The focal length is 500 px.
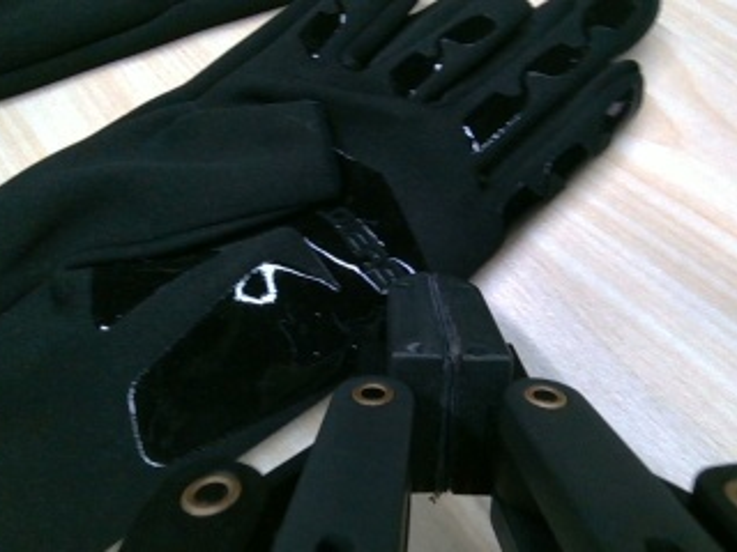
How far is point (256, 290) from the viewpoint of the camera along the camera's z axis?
0.327ft

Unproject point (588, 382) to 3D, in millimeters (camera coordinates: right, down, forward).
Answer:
(49, 24, 109)

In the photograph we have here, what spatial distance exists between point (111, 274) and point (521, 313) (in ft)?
0.298

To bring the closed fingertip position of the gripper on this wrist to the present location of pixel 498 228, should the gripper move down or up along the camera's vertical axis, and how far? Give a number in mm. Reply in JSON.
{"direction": "up", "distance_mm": 19}

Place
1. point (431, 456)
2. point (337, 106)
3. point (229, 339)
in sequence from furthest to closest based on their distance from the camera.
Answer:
point (337, 106)
point (229, 339)
point (431, 456)

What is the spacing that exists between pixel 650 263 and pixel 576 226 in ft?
0.063

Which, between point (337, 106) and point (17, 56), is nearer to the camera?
point (337, 106)

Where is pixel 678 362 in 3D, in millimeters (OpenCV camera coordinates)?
(69, 19, 109)

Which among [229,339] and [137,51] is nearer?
[229,339]

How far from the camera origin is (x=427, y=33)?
0.134 metres

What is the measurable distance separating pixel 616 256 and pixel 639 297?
1.1 cm

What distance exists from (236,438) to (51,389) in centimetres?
3.7

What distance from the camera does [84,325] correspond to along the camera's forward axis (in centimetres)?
10.0

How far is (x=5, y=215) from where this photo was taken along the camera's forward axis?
0.108 meters

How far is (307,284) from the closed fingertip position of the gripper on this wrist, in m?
0.027

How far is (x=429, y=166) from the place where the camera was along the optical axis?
10.8cm

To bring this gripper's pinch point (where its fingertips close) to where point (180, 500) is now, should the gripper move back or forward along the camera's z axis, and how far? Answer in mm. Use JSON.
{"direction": "back", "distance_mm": 57}

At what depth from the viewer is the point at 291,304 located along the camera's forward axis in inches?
3.89

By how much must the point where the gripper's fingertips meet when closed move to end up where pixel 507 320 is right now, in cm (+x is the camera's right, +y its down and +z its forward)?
(2.2, 0.2, 0.5)

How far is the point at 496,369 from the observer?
0.234 ft

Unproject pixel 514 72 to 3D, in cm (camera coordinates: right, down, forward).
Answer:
(3.8, -5.2, 12.7)

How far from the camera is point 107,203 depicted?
11.0cm

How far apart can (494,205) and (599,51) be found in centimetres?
5.6

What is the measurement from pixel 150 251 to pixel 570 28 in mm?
117

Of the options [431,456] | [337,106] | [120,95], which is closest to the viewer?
[431,456]

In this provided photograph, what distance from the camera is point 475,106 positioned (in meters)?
0.126
